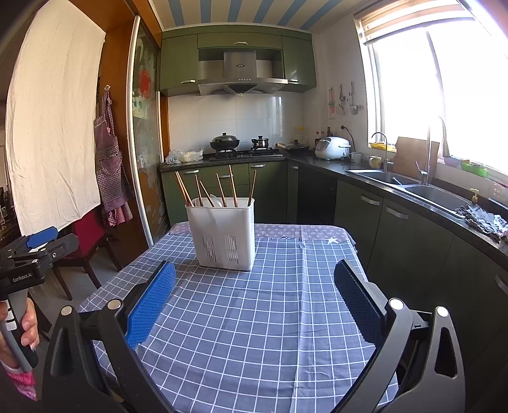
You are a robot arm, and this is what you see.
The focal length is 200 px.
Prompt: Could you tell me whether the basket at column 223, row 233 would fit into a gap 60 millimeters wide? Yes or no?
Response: No

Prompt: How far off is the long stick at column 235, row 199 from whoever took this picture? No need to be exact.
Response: About 434 millimeters

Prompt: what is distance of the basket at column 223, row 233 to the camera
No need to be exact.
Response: About 406 millimeters

